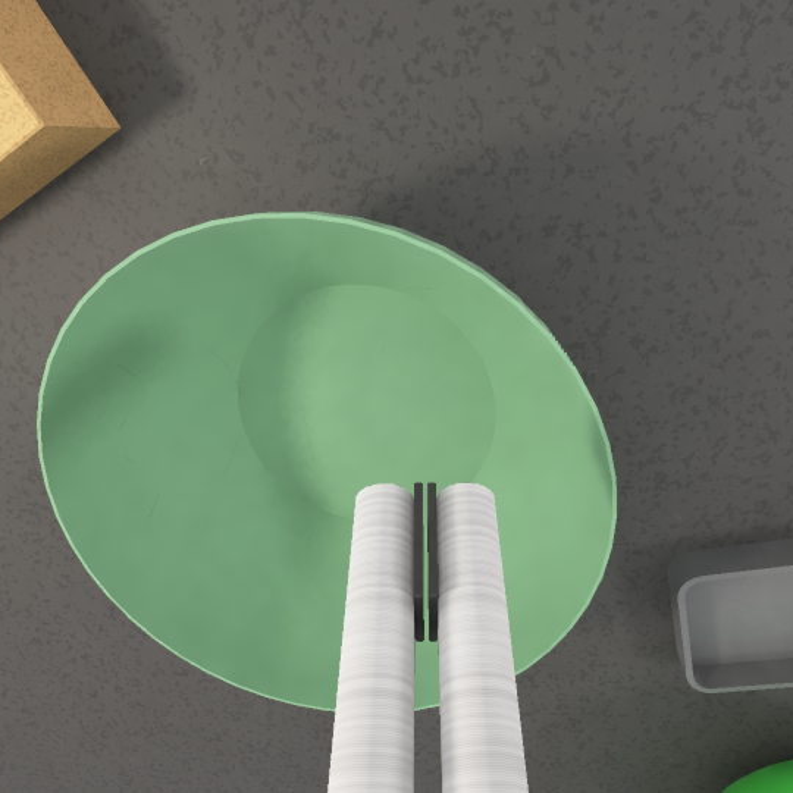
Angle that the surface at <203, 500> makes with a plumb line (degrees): 31
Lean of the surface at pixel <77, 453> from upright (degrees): 11
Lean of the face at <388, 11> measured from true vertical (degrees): 90
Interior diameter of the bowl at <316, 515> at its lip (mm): 173
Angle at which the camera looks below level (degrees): 64
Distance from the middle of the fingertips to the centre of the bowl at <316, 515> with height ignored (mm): 44
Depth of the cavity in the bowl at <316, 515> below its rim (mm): 70
